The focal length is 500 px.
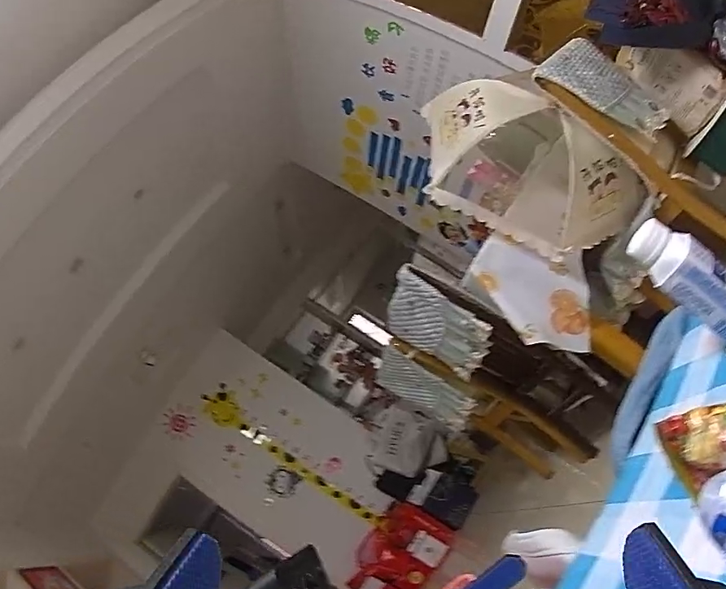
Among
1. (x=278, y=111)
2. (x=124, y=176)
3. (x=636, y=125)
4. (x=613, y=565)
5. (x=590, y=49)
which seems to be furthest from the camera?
(x=278, y=111)

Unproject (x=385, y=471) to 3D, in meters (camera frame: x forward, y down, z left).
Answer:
(3.439, 1.263, -0.149)

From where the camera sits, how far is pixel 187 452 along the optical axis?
11.527 feet

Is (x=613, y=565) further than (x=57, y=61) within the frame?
No

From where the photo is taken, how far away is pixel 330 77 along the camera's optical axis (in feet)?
8.153

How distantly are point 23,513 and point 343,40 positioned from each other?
10.605ft

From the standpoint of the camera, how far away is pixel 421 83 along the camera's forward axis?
2161 mm

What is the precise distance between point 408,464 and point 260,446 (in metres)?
1.109

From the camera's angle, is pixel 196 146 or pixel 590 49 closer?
pixel 590 49

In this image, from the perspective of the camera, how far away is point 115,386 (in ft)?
9.684

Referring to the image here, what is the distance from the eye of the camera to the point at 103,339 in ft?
8.575

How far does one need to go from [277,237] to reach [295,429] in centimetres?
148.9

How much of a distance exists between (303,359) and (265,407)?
97.5cm

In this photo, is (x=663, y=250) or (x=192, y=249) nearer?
(x=663, y=250)

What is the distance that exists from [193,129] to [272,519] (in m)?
2.639

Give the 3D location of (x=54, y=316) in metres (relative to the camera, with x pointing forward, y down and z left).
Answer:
(2.145, 0.029, 1.530)

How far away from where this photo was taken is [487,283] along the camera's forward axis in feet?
4.824

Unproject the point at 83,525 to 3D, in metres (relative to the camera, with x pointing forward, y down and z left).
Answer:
(3.115, 1.620, 2.217)

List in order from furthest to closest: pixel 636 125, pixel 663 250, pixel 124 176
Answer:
pixel 124 176, pixel 636 125, pixel 663 250

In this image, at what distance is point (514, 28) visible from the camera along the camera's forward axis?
1.606m

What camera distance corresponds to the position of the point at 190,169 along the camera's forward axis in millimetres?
2553

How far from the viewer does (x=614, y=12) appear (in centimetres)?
116.4

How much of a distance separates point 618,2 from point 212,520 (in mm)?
3922
